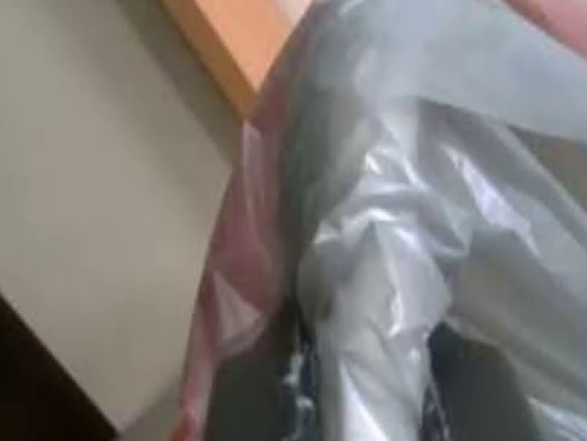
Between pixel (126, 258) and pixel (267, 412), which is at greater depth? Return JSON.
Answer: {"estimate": "pixel (126, 258)"}
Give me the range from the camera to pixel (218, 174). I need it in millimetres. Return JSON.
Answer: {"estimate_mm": 373}
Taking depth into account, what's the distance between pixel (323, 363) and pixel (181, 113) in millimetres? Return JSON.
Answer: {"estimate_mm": 259}
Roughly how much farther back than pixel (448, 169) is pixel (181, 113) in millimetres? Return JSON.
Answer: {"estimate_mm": 221}
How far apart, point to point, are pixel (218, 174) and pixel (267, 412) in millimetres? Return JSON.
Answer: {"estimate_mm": 264}
